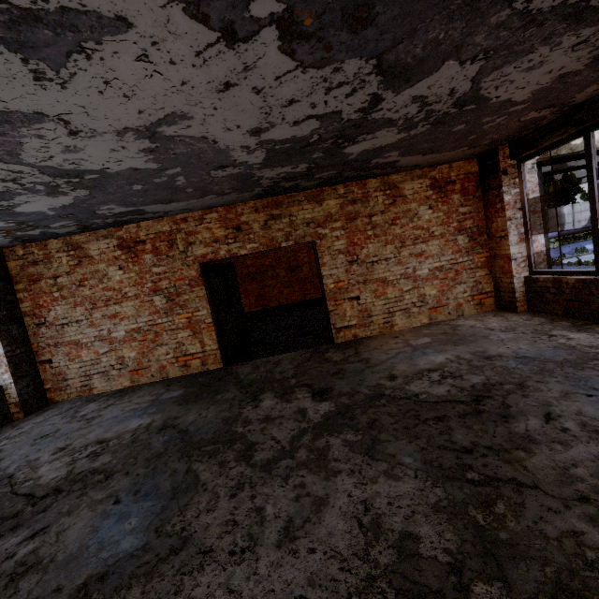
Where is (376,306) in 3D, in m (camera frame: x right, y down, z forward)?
(1.64, 0.15, 6.35)

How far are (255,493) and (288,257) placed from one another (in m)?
13.1

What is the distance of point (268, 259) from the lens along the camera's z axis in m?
15.0

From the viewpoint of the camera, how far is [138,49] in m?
1.80

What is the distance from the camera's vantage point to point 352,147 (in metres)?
4.14

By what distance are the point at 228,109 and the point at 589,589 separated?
382cm

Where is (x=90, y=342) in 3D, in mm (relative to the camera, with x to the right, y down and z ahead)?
(-4240, 863, 6070)

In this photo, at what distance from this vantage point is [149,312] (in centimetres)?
608

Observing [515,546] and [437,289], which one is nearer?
[515,546]

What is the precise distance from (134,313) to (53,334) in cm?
165

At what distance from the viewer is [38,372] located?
6.05 metres

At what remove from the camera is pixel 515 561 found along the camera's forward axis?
1585 millimetres

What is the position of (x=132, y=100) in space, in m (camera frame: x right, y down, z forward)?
(-1.26, -1.50, 2.25)

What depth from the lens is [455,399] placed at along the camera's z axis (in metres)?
3.27

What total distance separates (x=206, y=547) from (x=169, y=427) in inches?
87.2

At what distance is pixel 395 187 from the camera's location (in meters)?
6.13

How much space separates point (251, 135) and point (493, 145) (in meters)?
4.78

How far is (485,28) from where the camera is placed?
88.0 inches

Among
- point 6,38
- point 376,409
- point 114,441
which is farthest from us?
point 114,441

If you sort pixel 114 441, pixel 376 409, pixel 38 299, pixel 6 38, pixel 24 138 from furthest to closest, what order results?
pixel 38 299 → pixel 114 441 → pixel 376 409 → pixel 24 138 → pixel 6 38

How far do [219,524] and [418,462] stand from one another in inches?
63.4

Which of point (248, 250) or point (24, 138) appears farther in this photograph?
point (248, 250)

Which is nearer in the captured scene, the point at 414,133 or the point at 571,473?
the point at 571,473
